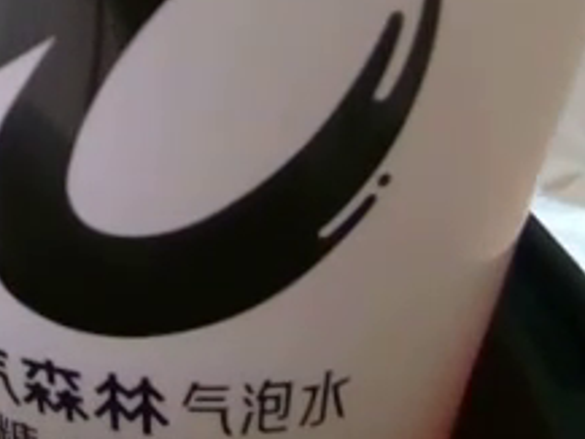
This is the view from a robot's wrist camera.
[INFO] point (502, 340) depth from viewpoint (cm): 9.3
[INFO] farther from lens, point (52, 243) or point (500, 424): point (500, 424)
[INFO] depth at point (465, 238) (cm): 7.5
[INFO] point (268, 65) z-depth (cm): 5.9
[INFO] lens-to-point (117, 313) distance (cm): 6.8
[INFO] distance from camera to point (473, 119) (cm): 6.8
